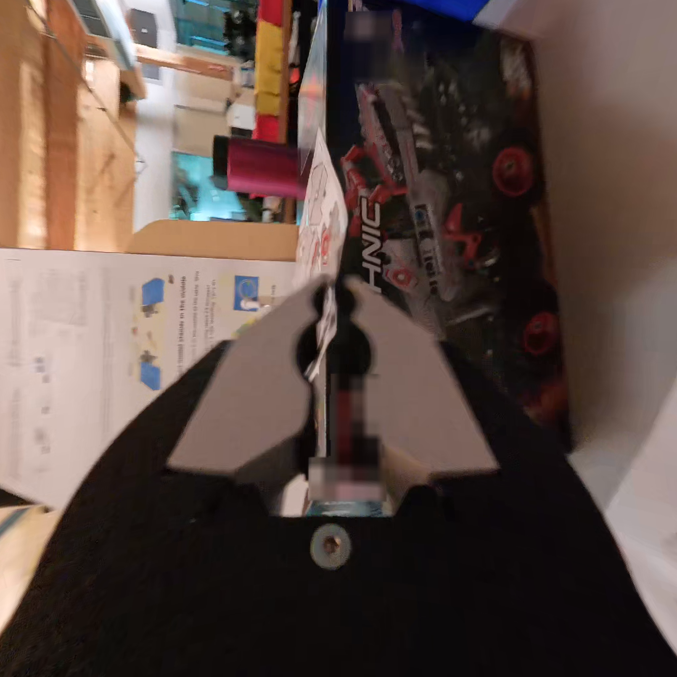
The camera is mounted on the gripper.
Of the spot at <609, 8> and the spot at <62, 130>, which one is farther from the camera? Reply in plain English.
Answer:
the spot at <62, 130>
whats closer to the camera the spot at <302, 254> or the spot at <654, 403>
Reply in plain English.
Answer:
The spot at <654, 403> is closer.
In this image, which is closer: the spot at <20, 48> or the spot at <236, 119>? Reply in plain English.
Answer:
The spot at <236, 119> is the nearer one.
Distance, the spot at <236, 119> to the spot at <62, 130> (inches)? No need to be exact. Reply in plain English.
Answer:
roughly 164 in
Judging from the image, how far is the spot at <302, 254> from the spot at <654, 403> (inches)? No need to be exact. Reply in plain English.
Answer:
Close to 8 in.
